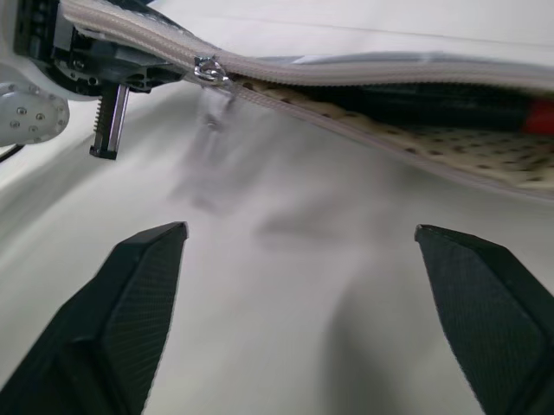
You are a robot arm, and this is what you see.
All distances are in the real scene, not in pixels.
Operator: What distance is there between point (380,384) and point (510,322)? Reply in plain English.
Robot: roughly 62 millimeters
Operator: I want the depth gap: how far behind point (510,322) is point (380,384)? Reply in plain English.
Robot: About 49 millimeters.
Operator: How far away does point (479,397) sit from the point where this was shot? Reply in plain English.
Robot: Somewhere near 70 millimeters.
